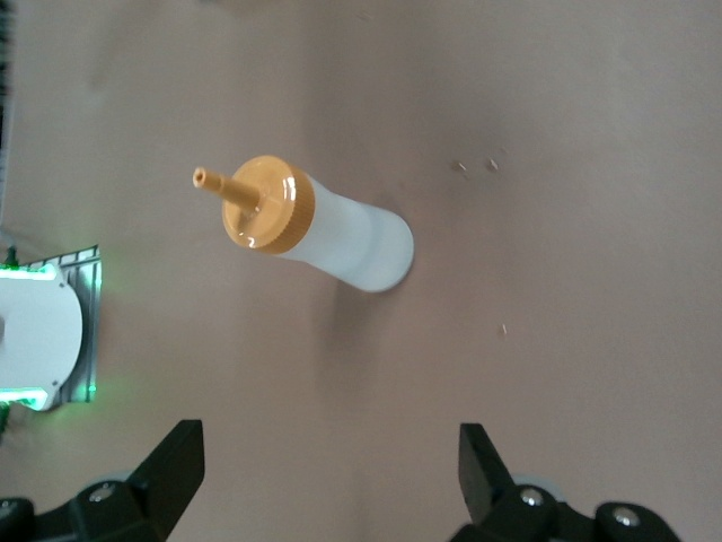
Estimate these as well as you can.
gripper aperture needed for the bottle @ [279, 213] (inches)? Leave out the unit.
2.0
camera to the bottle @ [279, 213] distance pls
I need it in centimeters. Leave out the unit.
23.6
